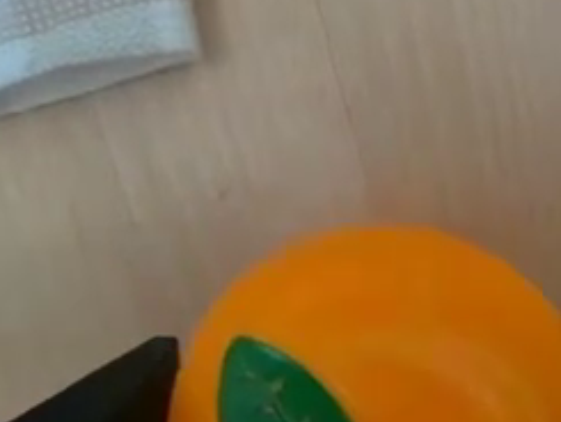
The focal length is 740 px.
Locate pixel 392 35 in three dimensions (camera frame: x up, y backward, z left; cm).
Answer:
(2.4, -10.4, -1.6)

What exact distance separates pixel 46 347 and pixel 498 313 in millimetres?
75

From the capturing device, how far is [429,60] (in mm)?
104

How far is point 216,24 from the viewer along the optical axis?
0.107m

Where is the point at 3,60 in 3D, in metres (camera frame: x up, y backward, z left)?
(0.022, -0.111, 0.041)

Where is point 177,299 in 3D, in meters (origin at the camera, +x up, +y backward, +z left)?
(-0.014, -0.115, 0.016)

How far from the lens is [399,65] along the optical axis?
0.342 ft

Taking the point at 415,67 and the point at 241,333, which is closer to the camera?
the point at 241,333

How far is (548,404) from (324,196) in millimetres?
46

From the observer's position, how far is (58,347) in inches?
4.71

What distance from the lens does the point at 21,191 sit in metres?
0.117

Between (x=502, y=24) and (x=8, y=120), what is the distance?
0.246 feet

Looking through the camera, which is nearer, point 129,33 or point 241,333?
point 241,333

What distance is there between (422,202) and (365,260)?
0.029 metres

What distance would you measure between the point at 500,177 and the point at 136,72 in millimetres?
54

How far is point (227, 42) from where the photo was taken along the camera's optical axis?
107 millimetres

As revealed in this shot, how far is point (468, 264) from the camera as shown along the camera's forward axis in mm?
81

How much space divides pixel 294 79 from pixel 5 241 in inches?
2.09

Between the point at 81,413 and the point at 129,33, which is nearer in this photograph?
the point at 81,413

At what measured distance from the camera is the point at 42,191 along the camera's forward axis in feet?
0.383

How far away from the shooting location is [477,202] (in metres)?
0.105
